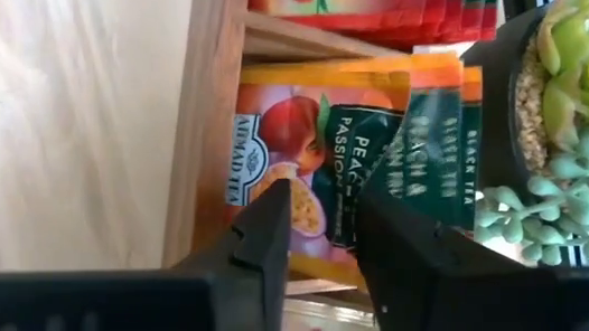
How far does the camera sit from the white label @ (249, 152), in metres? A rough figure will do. 0.12 metres
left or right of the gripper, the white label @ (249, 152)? left
